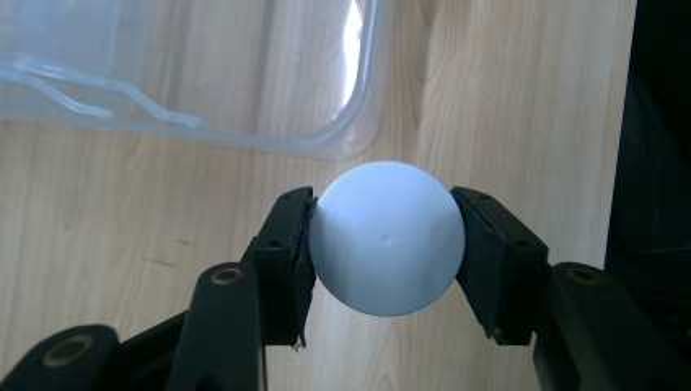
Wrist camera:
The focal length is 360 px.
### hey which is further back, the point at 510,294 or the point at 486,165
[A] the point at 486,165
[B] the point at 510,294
A

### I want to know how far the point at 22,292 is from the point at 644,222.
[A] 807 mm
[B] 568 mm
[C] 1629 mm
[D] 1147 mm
B

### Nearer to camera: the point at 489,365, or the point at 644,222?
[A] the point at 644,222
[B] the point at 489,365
B

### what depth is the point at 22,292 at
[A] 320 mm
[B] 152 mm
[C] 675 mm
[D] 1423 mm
A

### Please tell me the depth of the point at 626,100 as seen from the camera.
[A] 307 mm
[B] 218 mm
A

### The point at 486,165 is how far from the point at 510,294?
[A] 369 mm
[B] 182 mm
B

